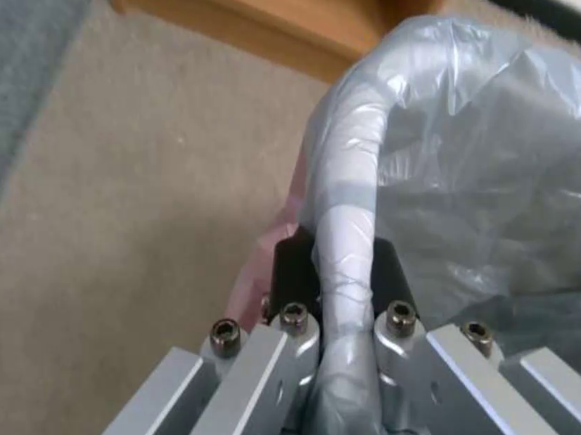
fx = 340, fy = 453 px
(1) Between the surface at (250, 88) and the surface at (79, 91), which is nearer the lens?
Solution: The surface at (79, 91).
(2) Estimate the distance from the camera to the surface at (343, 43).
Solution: 45.6 centimetres.
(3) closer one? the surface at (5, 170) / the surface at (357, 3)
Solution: The surface at (5, 170).
